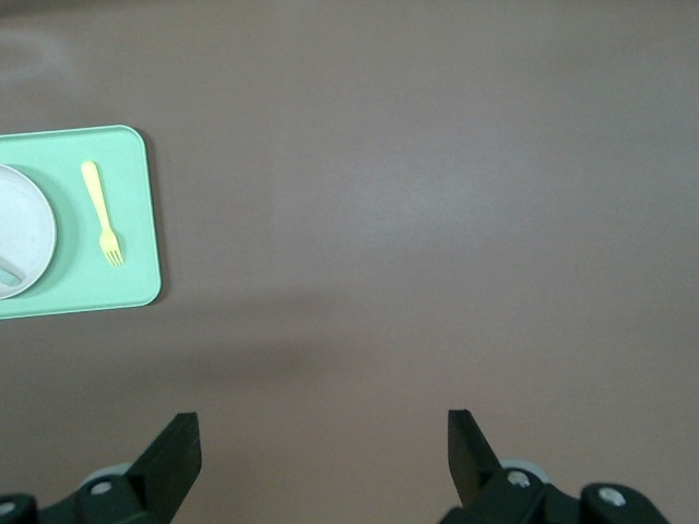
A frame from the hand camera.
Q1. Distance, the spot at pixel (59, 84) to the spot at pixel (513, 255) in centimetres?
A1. 71.7

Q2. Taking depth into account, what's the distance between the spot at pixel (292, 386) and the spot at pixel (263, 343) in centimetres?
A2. 8.0

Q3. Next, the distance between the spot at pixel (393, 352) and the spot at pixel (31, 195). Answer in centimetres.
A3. 58.3

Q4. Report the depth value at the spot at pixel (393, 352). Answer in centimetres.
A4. 64.1

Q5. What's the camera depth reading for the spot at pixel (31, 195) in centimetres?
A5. 61.3

